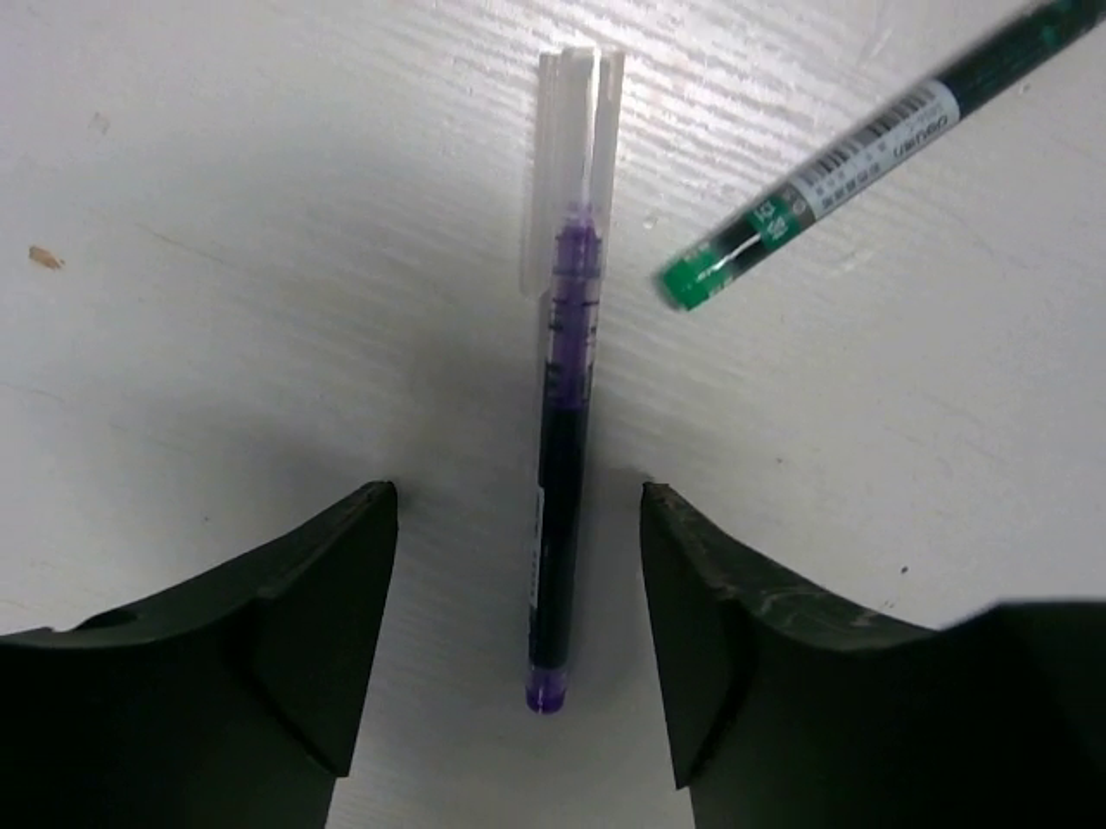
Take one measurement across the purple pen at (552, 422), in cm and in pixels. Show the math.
Real size ≈ 14.4 cm
Opposite edges: (529, 706), (584, 48)
Size in the image = √((584 - 529)² + (706 - 48)²) = 660 px
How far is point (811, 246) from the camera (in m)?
0.14
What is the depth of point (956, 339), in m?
0.14
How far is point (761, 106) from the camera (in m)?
0.13
